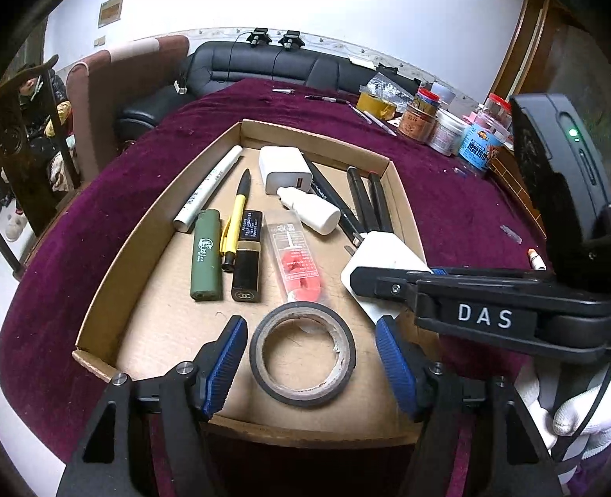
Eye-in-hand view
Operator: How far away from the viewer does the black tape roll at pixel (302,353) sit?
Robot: 13.8 cm
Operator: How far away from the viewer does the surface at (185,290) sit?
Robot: 14.6 cm
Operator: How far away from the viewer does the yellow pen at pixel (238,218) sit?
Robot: 18.6 cm
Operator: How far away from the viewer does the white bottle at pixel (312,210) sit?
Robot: 19.3 cm
